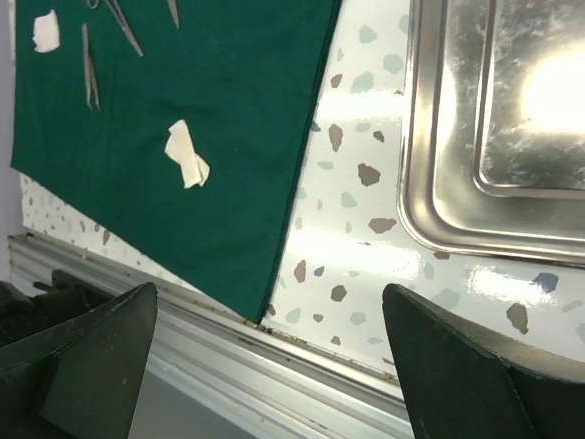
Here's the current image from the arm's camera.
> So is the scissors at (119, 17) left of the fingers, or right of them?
Left
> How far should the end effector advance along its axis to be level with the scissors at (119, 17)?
0.407 m
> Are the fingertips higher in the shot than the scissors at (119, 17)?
No
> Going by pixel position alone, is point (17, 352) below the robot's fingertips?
Yes
